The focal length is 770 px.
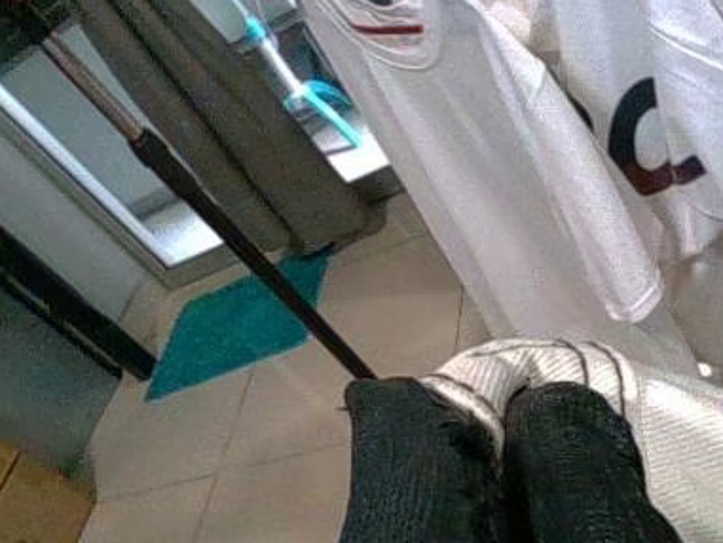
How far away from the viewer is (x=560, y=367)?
0.348 ft

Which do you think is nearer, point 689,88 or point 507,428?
point 507,428

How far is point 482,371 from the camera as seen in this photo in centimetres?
9.8

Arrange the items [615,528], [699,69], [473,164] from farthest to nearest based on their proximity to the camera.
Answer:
1. [473,164]
2. [699,69]
3. [615,528]

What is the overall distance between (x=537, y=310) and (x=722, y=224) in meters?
0.27

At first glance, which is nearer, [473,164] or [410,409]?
[410,409]

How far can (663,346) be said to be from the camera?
2.286 ft

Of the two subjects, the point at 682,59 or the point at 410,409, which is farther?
the point at 682,59

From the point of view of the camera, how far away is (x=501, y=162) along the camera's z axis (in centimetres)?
65.4

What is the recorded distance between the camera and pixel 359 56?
0.71 m

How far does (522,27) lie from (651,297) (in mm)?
226

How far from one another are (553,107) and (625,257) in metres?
0.13

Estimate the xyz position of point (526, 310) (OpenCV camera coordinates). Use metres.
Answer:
(0.178, 0.042, 0.811)

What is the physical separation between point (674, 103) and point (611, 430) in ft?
1.57

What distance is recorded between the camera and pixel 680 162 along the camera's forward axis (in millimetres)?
533

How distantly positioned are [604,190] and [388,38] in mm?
216

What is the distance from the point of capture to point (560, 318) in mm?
811

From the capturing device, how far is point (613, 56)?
54.0cm

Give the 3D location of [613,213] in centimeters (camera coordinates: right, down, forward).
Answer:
(18.7, -4.3, 55.5)

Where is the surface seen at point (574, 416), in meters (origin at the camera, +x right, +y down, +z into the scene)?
(0.023, 0.015, 0.079)

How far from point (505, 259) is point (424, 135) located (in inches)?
6.15

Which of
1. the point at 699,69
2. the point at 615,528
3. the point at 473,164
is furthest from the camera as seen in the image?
the point at 473,164

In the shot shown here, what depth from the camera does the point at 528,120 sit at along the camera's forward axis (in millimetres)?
539
